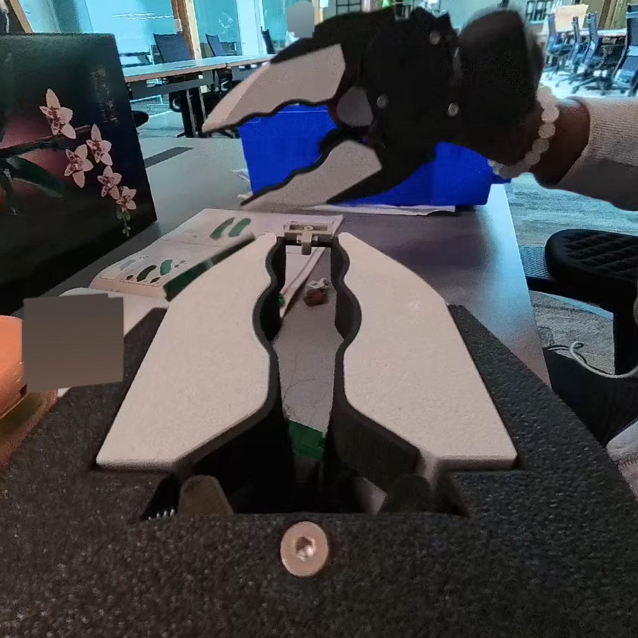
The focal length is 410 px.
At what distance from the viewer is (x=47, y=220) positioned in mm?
318

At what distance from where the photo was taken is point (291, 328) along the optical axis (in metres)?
0.284

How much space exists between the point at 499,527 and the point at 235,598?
1.39 inches

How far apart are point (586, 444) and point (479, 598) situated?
0.108 feet

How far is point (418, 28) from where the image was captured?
0.201 m

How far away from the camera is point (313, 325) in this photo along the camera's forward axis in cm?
28.7

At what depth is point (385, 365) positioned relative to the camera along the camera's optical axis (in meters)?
0.081

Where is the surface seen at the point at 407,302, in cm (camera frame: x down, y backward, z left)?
(-0.5, -9.7, -2.0)

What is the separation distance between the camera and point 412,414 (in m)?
0.074

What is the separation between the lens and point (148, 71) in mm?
2360

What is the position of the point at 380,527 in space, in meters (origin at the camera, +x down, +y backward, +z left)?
(0.025, -0.056, -0.008)

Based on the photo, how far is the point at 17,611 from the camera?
4.9 centimetres

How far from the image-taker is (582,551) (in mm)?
58

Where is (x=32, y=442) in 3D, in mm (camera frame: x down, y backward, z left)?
(19, -69, 47)
